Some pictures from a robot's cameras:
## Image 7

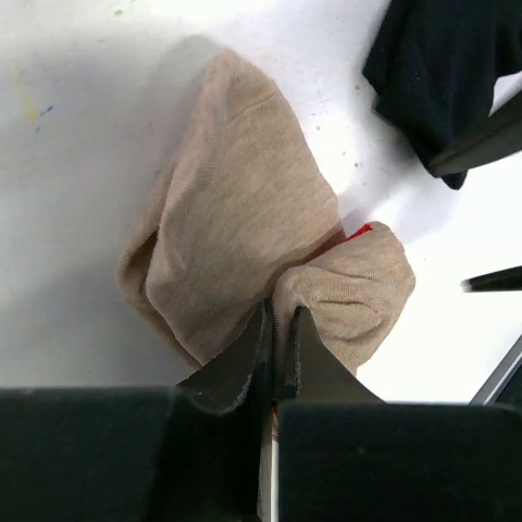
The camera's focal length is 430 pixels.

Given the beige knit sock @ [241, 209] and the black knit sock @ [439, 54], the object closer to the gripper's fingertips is the beige knit sock.
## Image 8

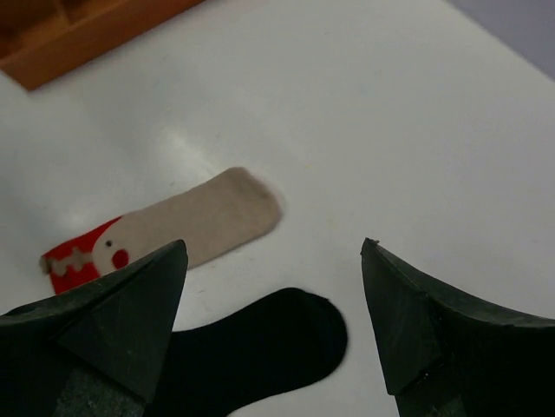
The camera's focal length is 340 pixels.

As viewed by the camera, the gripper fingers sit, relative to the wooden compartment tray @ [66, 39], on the right.
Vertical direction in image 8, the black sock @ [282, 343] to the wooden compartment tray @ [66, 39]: up.
